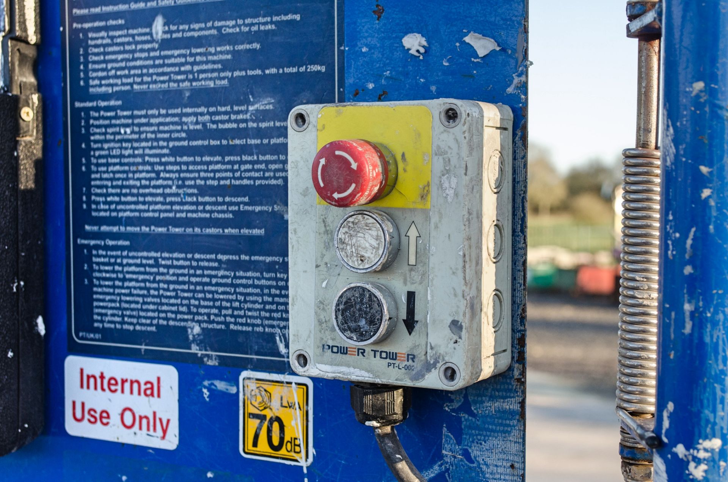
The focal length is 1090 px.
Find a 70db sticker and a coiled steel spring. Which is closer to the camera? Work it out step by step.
70db sticker: at (276, 418), depth ≈ 75.3 cm
Coiled steel spring: at (638, 285), depth ≈ 61.3 cm
Comparison: 61.3 < 75.3
Closer to the camera: coiled steel spring
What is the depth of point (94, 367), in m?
0.814
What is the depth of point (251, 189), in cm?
75.4
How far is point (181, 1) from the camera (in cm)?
77.2
